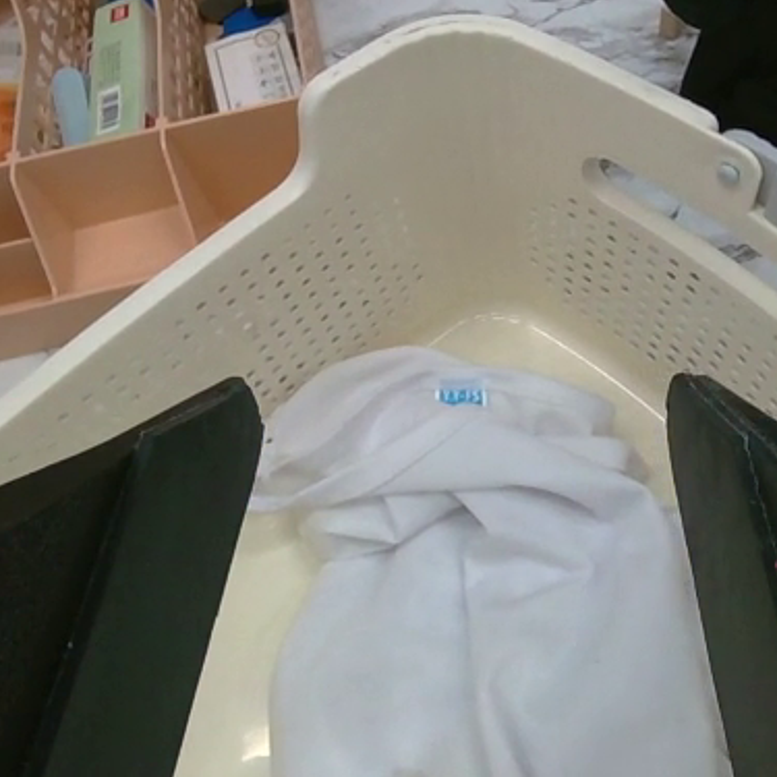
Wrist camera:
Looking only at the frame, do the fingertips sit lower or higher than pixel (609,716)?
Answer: higher
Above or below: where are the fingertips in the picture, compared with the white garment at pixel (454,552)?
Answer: above
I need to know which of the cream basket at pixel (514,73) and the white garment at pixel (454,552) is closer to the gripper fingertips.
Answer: cream basket
